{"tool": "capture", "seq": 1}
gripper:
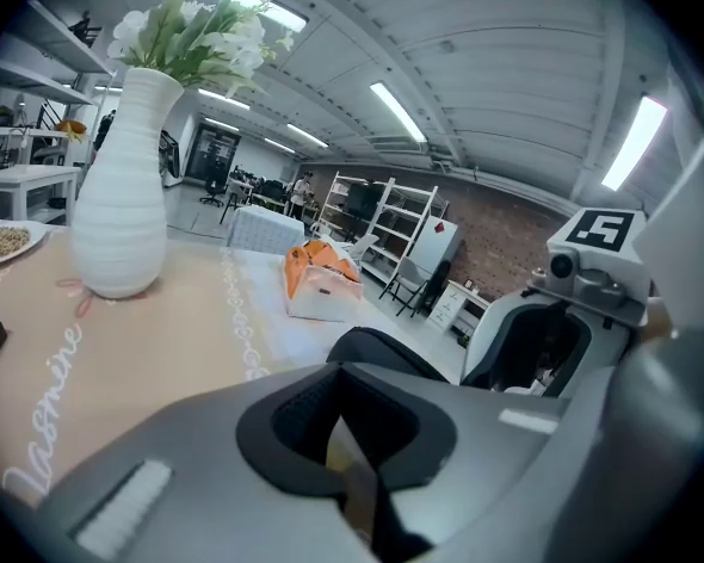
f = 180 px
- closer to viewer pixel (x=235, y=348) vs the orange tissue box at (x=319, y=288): Pixel (x=235, y=348).
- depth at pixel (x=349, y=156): 435.2 centimetres.
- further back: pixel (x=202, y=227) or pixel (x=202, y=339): Pixel (x=202, y=227).
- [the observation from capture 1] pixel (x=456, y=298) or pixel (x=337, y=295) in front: Pixel (x=337, y=295).
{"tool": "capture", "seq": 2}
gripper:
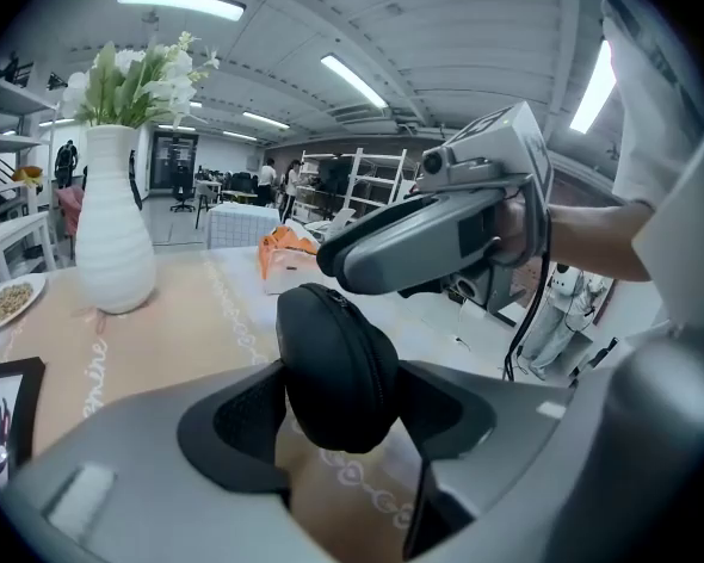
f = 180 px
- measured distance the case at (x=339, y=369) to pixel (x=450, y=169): 15.4 centimetres.
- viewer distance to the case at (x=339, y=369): 9.2 centimetres.
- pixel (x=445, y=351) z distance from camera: 24.7 centimetres.
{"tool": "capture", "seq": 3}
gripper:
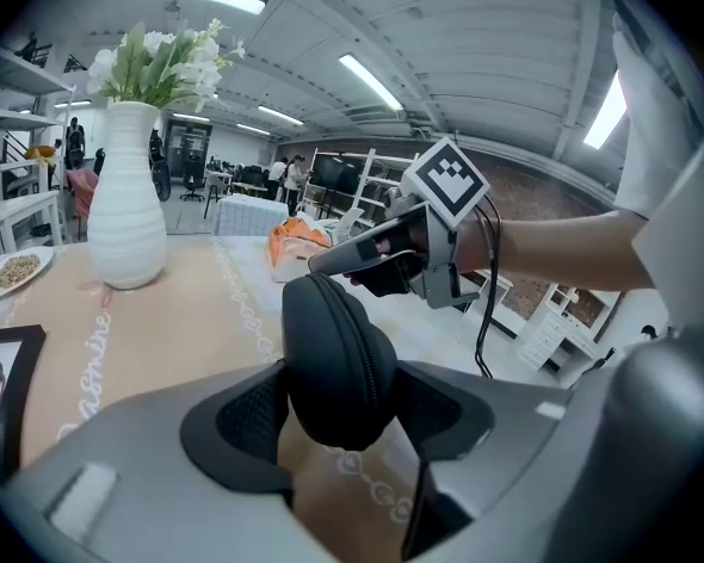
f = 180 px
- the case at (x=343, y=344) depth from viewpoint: 9.6 centimetres.
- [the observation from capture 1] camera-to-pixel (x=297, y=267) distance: 25.0 centimetres.
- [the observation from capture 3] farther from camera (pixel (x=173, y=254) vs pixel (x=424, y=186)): Pixel (x=173, y=254).
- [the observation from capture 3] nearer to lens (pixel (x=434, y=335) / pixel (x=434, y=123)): Pixel (x=434, y=335).
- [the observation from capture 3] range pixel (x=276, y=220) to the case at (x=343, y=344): 163.2 centimetres.
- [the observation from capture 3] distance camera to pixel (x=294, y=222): 32.1 centimetres.
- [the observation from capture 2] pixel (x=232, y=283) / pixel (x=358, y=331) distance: 23.7 centimetres.
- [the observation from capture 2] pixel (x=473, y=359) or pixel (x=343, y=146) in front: Pixel (x=473, y=359).
